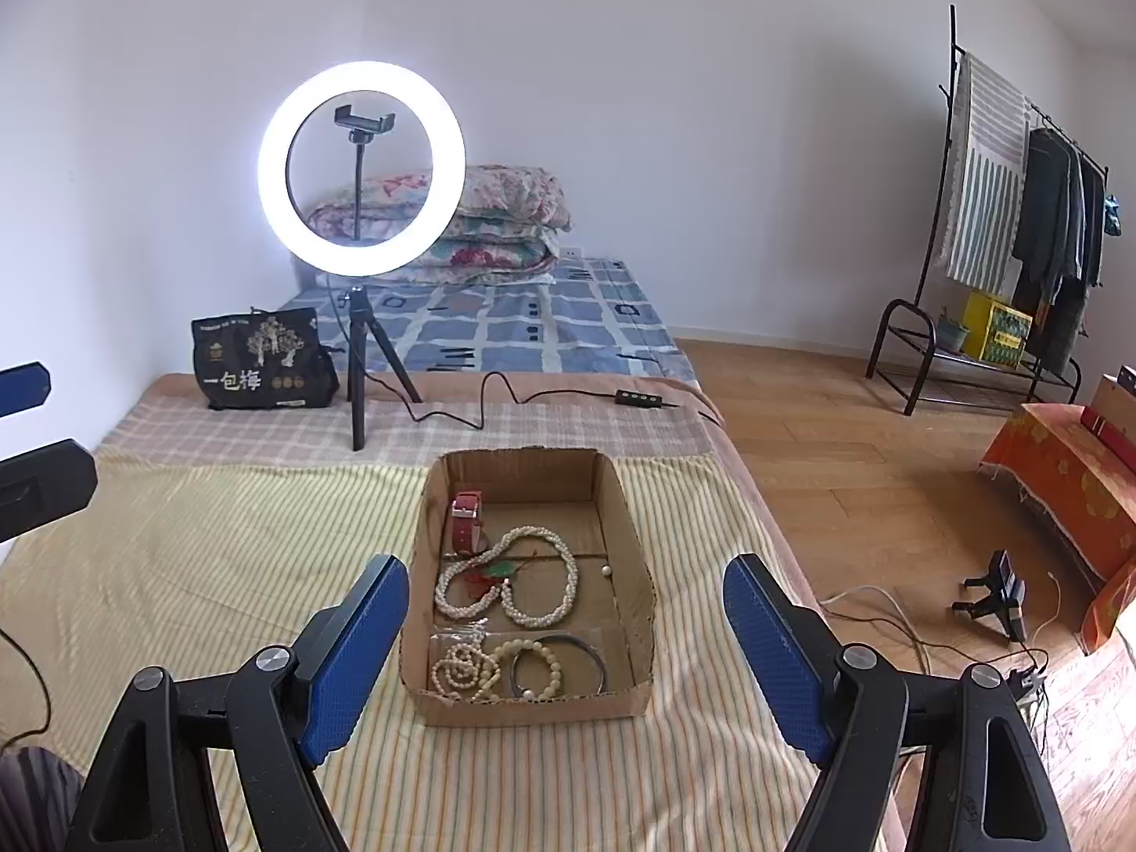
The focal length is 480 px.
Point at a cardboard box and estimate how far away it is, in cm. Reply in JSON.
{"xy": [569, 491], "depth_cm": 49.0}
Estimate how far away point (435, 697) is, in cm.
25.1
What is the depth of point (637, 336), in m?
1.000
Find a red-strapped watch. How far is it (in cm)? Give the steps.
Pixel: (465, 509)
Edges: (466, 491), (466, 555)
Apparent span = 555 - 491 = 64 px
Real span ~ 5.5 cm
Distance from the camera = focal length * real span / apparent span = 480 * 5.5 / 64 = 41.2 cm
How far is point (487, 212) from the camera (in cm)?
114.3
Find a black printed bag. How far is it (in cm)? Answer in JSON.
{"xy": [252, 361], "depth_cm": 59.5}
